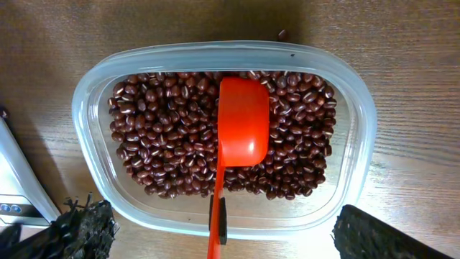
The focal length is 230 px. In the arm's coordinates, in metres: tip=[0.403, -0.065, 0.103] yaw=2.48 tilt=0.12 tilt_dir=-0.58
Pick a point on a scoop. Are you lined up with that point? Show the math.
Scoop: at (243, 96)
Going straight down, the gripper lands at: (237, 155)
Gap right in the image ≈ 0.002 m
Gap up in the image ≈ 0.033 m
Image right, in the arm's axes = (cos(yaw), sin(yaw)) = (cos(2.48), sin(2.48)) = (-0.789, 0.614)
Image up, in the arm's axes = (-sin(yaw), cos(yaw)) = (-0.614, -0.789)
Move = gap right * image right + gap up * image up = 0.002 * (-0.789, 0.614) + 0.033 * (-0.614, -0.789) = (-0.022, -0.025) m
New position = tip + move = (0.403, -0.065) + (-0.022, -0.025) = (0.381, -0.090) m
Distance to move = sqrt((-0.022)^2 + (-0.025)^2) = 0.033 m
Lined up (within 0.02 m)? 0.033 >= 0.02, so no
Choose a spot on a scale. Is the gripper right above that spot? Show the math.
Scale: at (27, 208)
Going straight down, the gripper lands at: (237, 155)
Gap right in the image ≈ -0.240 m
Gap up in the image ≈ -0.120 m
Image right, in the arm's axes = (cos(yaw), sin(yaw)) = (cos(2.48), sin(2.48)) = (-0.789, 0.614)
Image up, in the arm's axes = (-sin(yaw), cos(yaw)) = (-0.614, -0.789)
Move = gap right * image right + gap up * image up = -0.240 * (-0.789, 0.614) + (-0.120) * (-0.614, -0.789) = (0.263, -0.053) m
New position = tip + move = (0.403, -0.065) + (0.263, -0.053) = (0.666, -0.118) m
Distance to move = sqrt(0.263^2 + (-0.053)^2) = 0.268 m
Lined up (within 0.02 m)? 0.268 >= 0.02, so no
